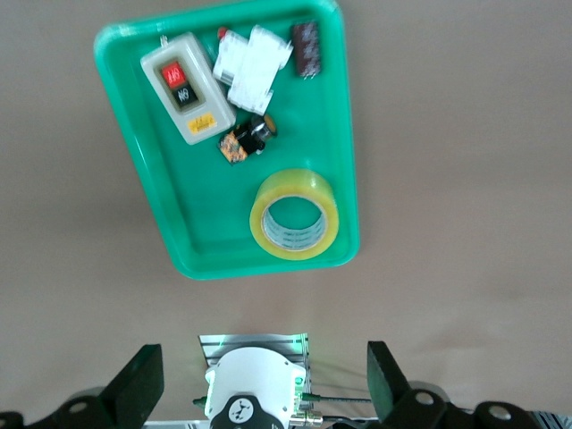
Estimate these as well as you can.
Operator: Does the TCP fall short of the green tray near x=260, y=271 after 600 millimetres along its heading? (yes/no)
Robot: No
